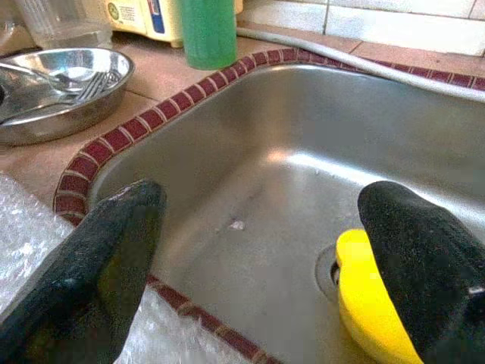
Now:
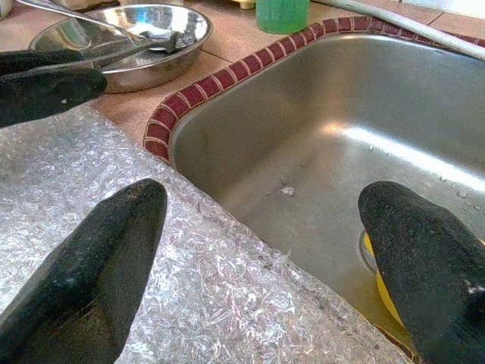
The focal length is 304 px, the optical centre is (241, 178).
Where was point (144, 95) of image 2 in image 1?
[61, 143]
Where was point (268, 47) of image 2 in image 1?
[198, 83]
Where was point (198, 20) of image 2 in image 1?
[119, 62]
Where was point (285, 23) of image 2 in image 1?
[214, 59]
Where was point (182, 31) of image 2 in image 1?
[104, 73]
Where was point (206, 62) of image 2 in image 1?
[132, 103]
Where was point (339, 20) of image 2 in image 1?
[268, 53]
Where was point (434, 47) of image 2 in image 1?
[358, 73]
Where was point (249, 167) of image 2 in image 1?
[194, 206]
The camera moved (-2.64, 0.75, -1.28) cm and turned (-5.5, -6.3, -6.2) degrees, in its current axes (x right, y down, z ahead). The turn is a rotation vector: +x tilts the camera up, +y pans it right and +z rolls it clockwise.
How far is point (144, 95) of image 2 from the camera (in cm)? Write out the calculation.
Match in image 1: (61, 143)
Lens distortion: small
Without the rotation = (61, 143) rotated by (5.5, 6.3, 6.2) degrees = (107, 99)
Parallax in x = 107 - 144 = -37 px
Pixels from centre = 107 - 241 = -134 px
Depth = (focal length × move right - pixels from centre × move ahead) / parallax = (304 × (-2.64) - (-134) × (-1.28)) / (-37) = (-802.56 - 171.52) / (-37) = -974.08 / (-37) = 26.3 cm
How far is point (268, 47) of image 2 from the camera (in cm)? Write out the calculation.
Match in image 1: (198, 83)
Lens distortion: small
Without the rotation = (198, 83) rotated by (5.5, 6.3, 6.2) degrees = (243, 48)
Parallax in x = 243 - 268 = -25 px
Pixels from centre = 243 - 241 = 2 px
Depth = (focal length × move right - pixels from centre × move ahead) / parallax = (304 × (-2.64) - 2 × (-1.28)) / (-25) = (-802.56 - (-2.56)) / (-25) = -800 / (-25) = 32.0 cm
